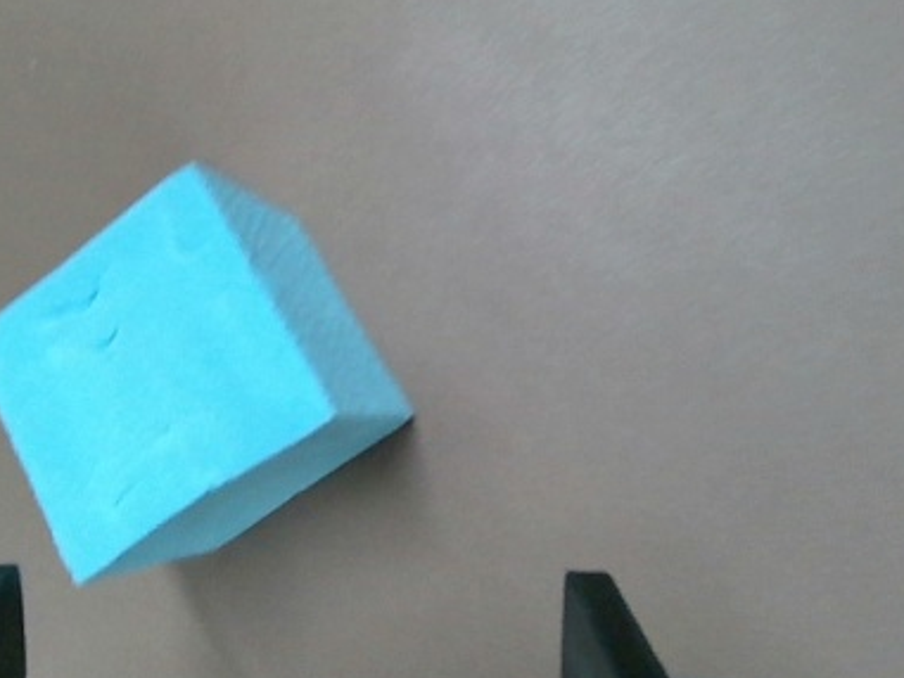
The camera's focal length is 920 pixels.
### How far off are the gripper fingertips from the blue block at <191, 373>? Tell me briefly.
47mm in a straight line.

